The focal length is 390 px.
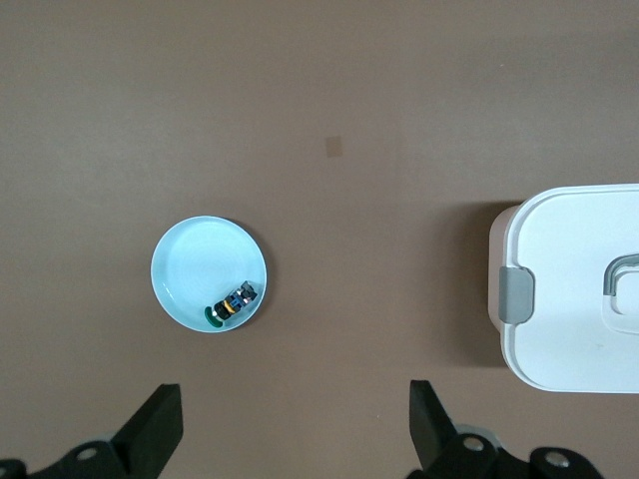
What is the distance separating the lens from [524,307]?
433mm

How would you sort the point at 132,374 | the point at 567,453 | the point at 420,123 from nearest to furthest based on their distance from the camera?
1. the point at 567,453
2. the point at 420,123
3. the point at 132,374

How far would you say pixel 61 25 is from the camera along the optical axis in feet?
1.939

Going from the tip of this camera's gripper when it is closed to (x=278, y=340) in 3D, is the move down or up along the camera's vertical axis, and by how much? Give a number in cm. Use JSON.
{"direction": "down", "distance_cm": 9.4}

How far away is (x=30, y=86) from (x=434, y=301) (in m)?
0.718

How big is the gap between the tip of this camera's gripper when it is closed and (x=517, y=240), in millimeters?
354

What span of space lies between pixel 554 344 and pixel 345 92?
0.430 m

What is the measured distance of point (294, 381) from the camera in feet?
2.060

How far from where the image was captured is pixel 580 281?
1.396 ft

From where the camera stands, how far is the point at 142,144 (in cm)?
60.3

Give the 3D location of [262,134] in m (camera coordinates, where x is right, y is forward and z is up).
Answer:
(-0.092, 0.587, 0.166)

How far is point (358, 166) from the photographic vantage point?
0.581m

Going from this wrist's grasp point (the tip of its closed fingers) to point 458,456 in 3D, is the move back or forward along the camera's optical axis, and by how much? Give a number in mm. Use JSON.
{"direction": "back", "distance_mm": 65}

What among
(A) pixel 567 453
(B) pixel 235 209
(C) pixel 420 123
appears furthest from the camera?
(B) pixel 235 209

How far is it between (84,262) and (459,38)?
2.225 ft

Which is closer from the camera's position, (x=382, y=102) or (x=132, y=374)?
(x=382, y=102)

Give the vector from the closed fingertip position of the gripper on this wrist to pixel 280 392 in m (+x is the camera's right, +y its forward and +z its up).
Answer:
(-0.059, 0.468, -0.182)

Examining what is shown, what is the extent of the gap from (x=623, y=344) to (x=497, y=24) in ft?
1.469

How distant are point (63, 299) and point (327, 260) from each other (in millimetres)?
450

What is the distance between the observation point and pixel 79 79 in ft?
1.963

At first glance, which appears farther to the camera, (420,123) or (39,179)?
(39,179)

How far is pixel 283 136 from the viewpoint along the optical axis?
585 millimetres

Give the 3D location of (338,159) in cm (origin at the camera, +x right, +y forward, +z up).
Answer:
(2.4, 58.2, 12.7)

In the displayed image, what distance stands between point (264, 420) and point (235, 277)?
245 mm

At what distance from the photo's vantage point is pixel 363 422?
0.626 meters

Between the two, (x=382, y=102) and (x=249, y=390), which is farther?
(x=249, y=390)

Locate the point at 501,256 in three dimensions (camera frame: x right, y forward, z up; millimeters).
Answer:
(213, 458, -16)
